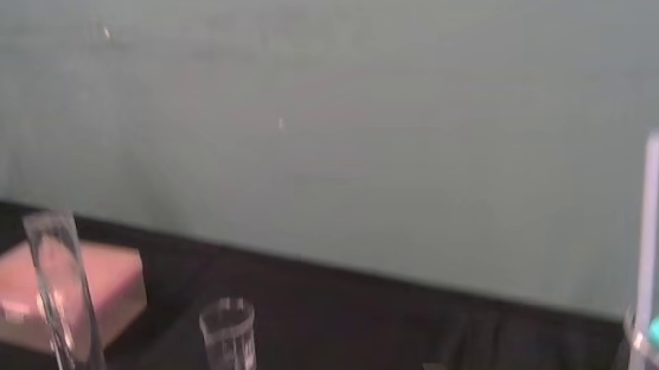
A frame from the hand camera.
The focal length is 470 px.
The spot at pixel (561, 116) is 99 mm above the work surface.
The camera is 266 mm above the work surface.
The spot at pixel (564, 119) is 96 mm above the work surface.
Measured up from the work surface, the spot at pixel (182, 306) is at 0 mm.
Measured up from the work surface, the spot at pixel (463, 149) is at 44 mm.
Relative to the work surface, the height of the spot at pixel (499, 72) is 150 mm.
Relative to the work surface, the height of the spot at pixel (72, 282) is 162 mm.
